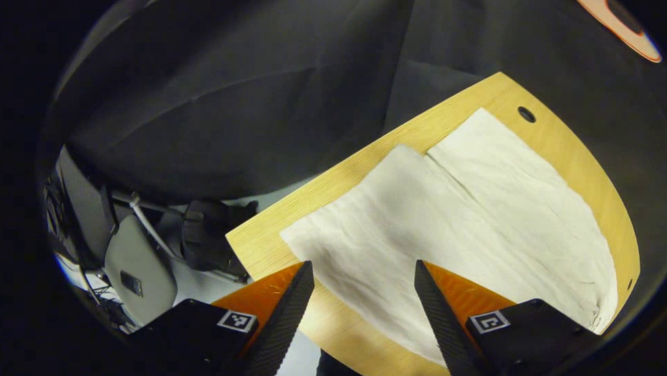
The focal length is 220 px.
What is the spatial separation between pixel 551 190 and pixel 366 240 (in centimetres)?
26.1

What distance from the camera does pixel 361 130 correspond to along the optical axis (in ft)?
2.24

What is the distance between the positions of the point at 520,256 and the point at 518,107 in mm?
300

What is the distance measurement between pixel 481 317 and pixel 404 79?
2.108 ft

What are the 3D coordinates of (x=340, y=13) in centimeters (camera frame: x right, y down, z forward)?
(-0.3, -39.7, 31.0)

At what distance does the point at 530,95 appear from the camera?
0.912 ft

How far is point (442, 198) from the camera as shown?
21.8 cm

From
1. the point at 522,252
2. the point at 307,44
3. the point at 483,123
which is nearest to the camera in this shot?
the point at 522,252

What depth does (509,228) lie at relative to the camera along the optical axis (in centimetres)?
19.0

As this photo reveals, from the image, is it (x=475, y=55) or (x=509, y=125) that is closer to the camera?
(x=509, y=125)

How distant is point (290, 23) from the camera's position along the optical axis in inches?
12.18

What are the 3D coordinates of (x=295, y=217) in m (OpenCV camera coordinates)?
(-0.040, 0.034, 0.224)

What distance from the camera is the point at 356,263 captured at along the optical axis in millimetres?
203

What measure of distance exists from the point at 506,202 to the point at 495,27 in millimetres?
509

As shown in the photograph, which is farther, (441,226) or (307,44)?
(307,44)

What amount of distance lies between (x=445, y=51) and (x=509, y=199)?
1.558ft

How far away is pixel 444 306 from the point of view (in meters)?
0.08

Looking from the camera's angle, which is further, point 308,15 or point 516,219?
point 308,15

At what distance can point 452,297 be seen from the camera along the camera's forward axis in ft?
0.28

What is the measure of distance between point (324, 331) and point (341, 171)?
0.639ft

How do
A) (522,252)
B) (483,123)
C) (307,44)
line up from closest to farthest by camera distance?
(522,252), (483,123), (307,44)

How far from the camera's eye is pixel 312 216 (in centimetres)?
22.4

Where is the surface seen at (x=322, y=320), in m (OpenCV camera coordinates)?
(-0.016, 0.149, 0.180)
